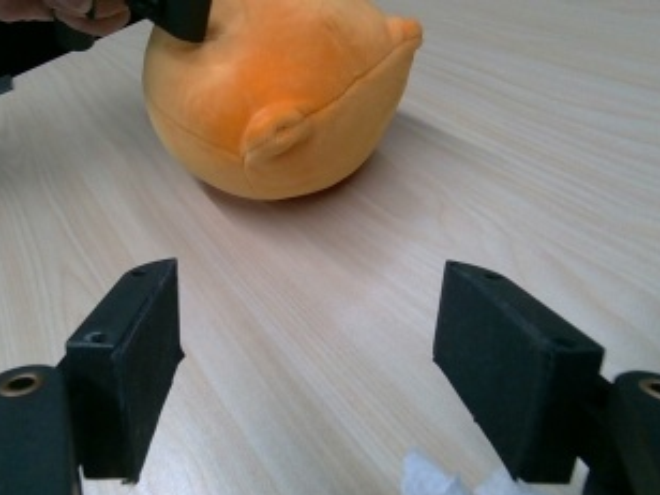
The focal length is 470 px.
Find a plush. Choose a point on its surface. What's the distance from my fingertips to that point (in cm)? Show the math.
Where the fingertips would meet: at (300, 284), depth ≈ 11.2 cm
Plush: at (271, 97), depth ≈ 20.4 cm
Forward = object depth - fingertip depth = 20.4 - 11.2 = 9.2 cm
Right of the fingertips ≈ -0.5 cm
Down from the fingertips ≈ -7.6 cm
Distance = √(forward² + right² + down²) = √(9.2² + (-0.5)² + (-7.6)²) = 11.9 cm
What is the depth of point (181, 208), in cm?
28.3
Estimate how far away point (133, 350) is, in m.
0.072
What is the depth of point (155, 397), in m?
0.082
